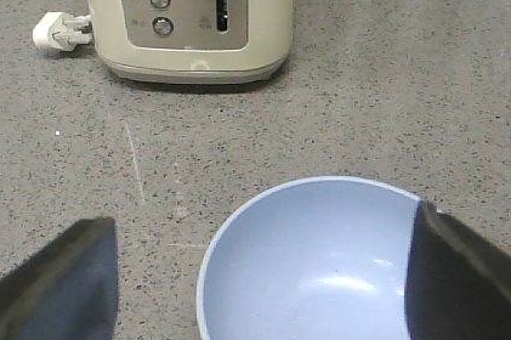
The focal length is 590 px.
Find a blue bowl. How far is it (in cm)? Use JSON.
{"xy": [301, 281], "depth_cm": 31.2}
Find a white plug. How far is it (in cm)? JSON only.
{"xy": [61, 32], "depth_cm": 47.2}
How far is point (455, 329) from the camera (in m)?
0.094
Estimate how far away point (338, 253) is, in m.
0.318
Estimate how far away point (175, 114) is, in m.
0.433
